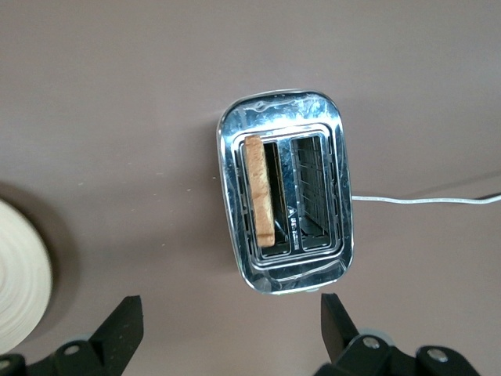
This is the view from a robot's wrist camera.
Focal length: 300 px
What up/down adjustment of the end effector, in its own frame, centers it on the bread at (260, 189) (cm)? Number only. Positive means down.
-3.7
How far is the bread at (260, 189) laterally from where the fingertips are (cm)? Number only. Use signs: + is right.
+2.1
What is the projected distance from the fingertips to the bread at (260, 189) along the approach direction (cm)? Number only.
18.8
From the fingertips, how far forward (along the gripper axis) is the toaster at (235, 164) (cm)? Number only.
19.7
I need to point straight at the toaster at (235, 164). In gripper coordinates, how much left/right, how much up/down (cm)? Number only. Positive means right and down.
[-0.7, -6.6]
